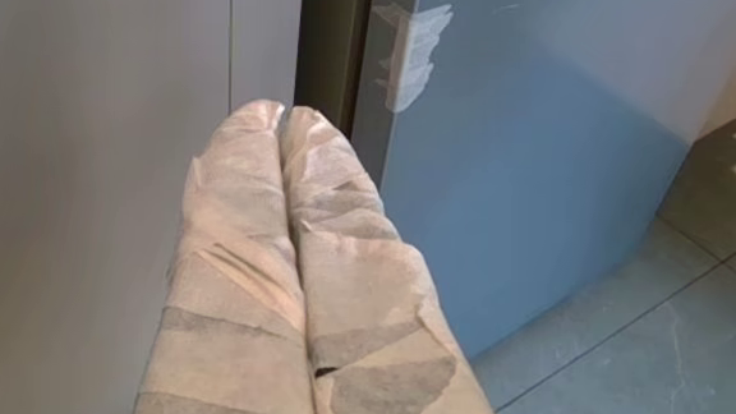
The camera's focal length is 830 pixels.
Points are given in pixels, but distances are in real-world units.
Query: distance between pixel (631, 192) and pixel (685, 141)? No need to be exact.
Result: 0.10 meters
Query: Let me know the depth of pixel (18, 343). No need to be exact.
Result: 0.69 meters
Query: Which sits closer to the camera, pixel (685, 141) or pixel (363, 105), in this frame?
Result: pixel (363, 105)
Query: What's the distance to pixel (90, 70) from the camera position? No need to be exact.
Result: 0.55 meters
